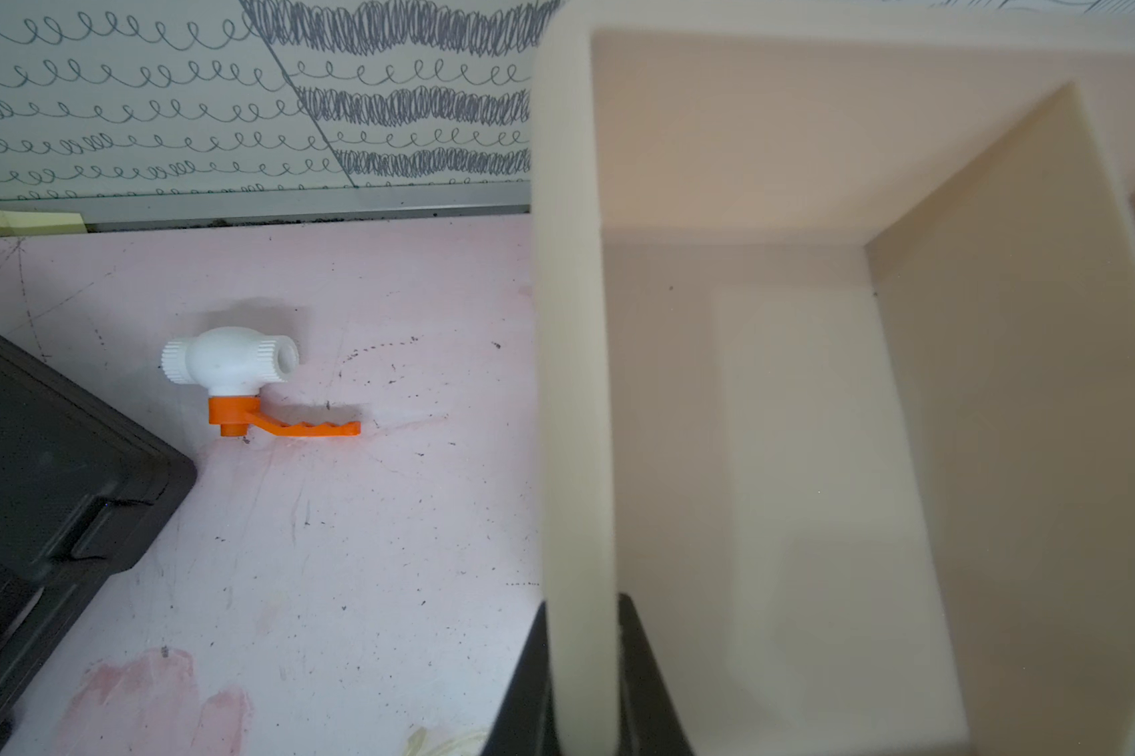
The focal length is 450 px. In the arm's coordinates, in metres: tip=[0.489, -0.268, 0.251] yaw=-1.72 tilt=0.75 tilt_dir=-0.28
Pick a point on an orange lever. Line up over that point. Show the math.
Orange lever: pixel (235, 411)
Going straight down, the gripper lands at: (585, 625)
Gap right in the picture ~ -0.206 m
Gap up in the picture ~ 0.080 m
Picture right, in the arm's axes = (cos(yaw), sin(yaw)) = (cos(-1.72), sin(-1.72)) = (-0.149, -0.989)
Picture up, in the arm's axes = (-sin(yaw), cos(yaw)) = (0.989, -0.149)
Move = gap right * picture right + gap up * picture up = -0.206 * (-0.149, -0.989) + 0.080 * (0.989, -0.149) = (0.110, 0.192) m
Target = tip + move = (0.489, -0.268) + (0.110, 0.192) = (0.599, -0.076) m
Length of the move = sqrt(0.110**2 + 0.192**2) = 0.221 m
Already lined up (within 0.02 m)? 0.221 >= 0.02, so no
